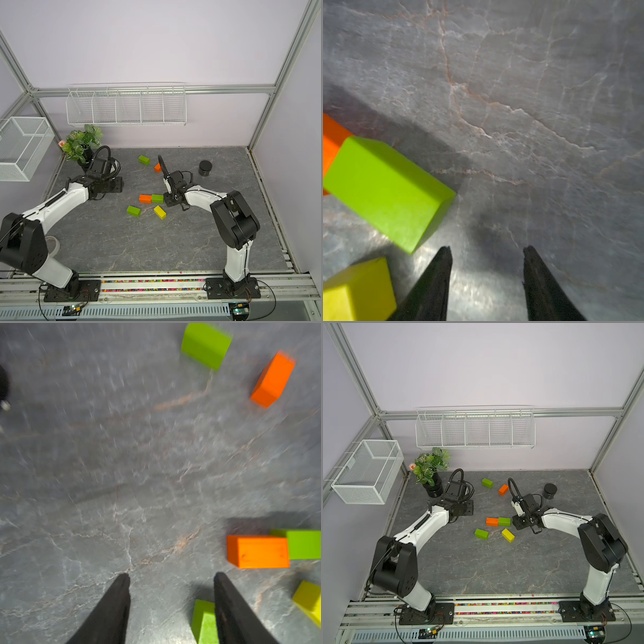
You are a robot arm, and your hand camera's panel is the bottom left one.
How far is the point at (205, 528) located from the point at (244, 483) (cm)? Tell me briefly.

Taking depth into account, the point at (205, 528) and the point at (244, 483) are 7.8 centimeters apart.

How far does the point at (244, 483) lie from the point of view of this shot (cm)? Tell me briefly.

The point at (244, 483) is at a depth of 23.5 centimeters.

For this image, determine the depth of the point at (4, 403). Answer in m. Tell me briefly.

The point at (4, 403) is at a depth of 0.222 meters.

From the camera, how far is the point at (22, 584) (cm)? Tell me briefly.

The depth of the point at (22, 584) is 19.7 centimeters.

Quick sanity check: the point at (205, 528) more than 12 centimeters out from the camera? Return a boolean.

true

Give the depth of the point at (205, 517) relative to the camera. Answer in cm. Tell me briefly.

The point at (205, 517) has a depth from the camera of 22.3 centimeters.

